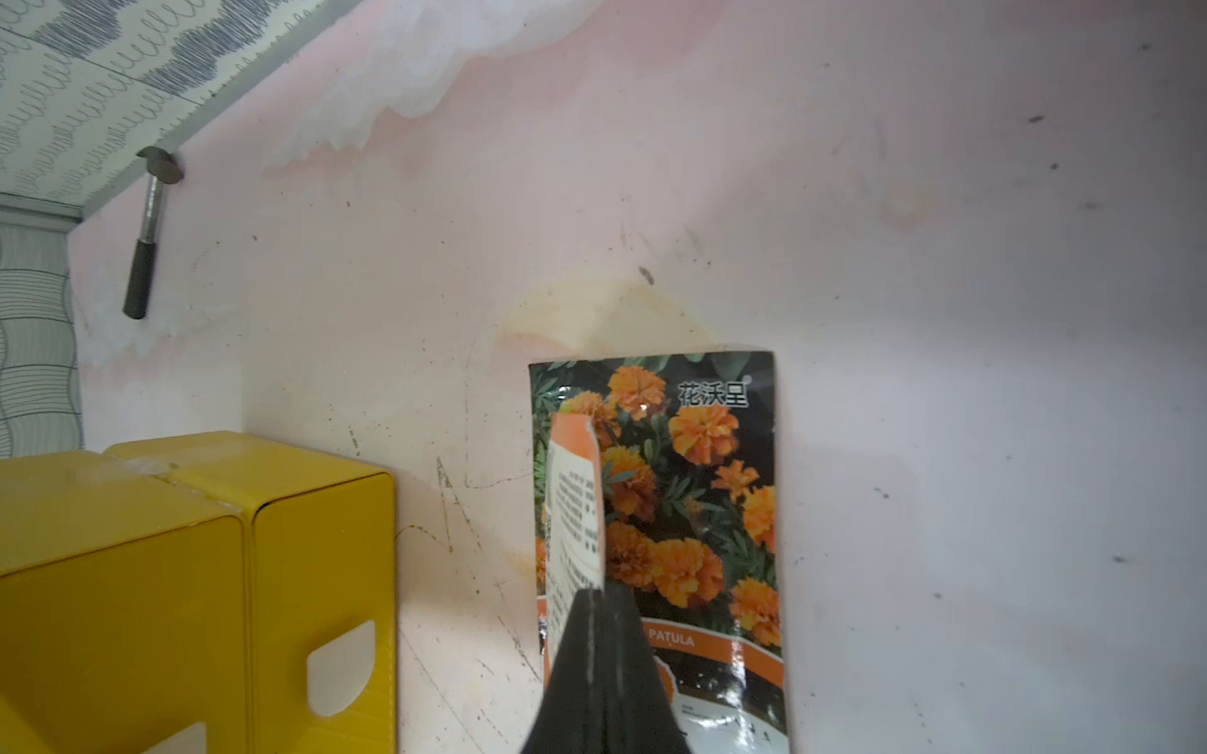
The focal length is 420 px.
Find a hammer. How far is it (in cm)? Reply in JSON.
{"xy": [165, 171], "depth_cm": 38.2}
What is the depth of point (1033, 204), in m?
0.123
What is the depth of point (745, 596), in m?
0.163
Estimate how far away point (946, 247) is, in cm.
13.2
